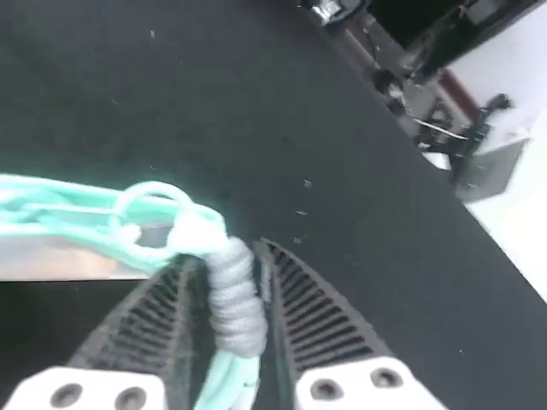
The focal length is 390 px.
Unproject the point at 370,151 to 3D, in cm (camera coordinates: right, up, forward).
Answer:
(11.7, 5.4, 44.4)

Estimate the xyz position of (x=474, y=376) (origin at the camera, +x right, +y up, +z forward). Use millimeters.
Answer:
(222, -191, 418)

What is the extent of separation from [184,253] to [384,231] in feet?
1.106

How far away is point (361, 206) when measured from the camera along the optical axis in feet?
1.376

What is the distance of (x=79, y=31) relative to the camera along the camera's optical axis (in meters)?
0.343

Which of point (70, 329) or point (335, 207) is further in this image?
point (335, 207)

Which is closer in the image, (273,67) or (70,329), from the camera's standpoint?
(70,329)

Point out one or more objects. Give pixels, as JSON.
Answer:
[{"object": "ring", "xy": [153, 206]}, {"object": "zipper pull cord", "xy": [230, 294]}]

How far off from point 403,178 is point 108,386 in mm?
429

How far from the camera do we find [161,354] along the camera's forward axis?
8.5cm

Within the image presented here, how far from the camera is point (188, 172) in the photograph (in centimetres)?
35.1

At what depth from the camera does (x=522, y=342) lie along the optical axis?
459mm

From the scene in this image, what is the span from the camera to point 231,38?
1.337ft

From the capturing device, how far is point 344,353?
0.085m

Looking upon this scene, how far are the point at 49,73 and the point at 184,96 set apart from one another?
112 millimetres

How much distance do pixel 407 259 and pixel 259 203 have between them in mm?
180

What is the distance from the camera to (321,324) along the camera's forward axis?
0.304 ft
